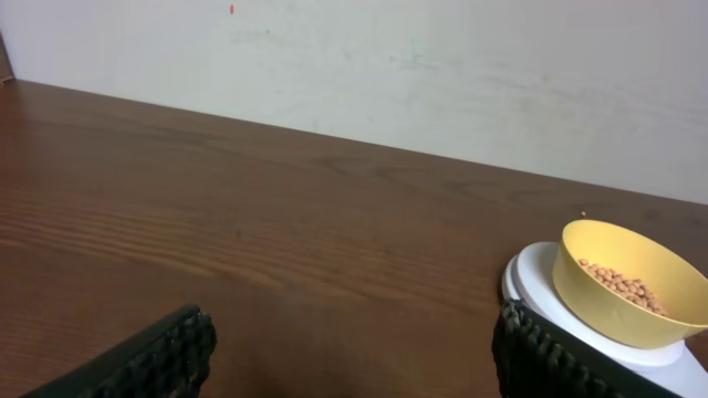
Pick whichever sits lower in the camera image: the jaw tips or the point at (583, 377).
In the camera image, the point at (583, 377) appears lower than the jaw tips.
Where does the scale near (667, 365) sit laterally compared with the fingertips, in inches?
Looks like 10 inches right.
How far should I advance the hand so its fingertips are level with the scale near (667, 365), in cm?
That'd be 12 centimeters.
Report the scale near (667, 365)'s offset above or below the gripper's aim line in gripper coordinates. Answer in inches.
It's 7 inches down.
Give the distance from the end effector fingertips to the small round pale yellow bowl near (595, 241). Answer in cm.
It's 34 centimeters.
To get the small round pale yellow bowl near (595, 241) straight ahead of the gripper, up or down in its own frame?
It's down in the gripper's frame.
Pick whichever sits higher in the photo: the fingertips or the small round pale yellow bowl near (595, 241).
The small round pale yellow bowl near (595, 241) is higher in the photo.
